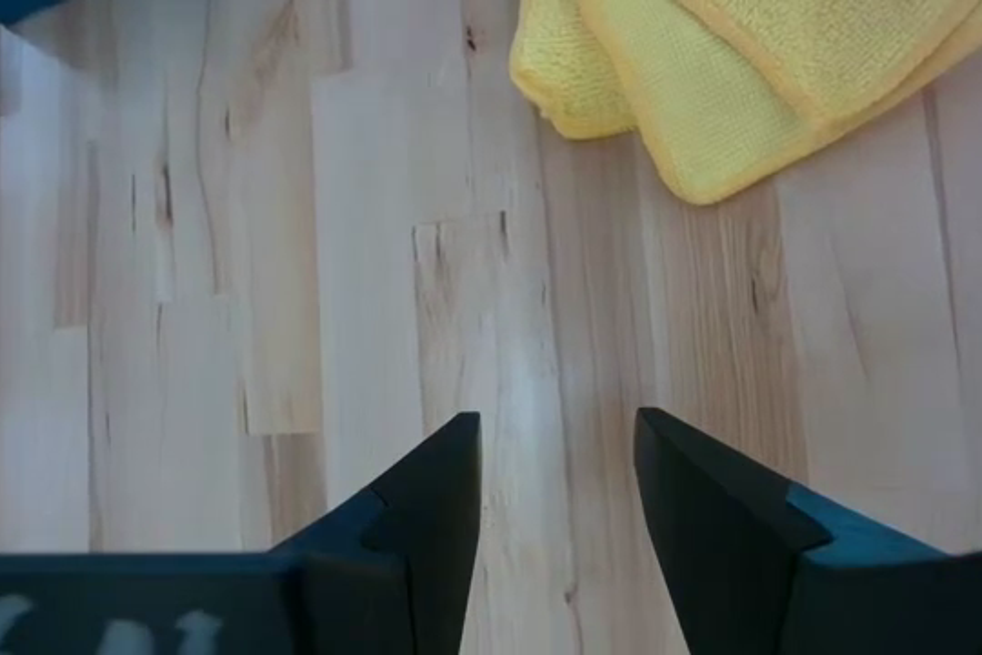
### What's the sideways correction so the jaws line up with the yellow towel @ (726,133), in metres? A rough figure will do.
right 0.06 metres

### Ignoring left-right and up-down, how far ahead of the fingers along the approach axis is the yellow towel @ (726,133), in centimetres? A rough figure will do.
10 centimetres

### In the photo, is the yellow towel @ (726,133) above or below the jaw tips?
above

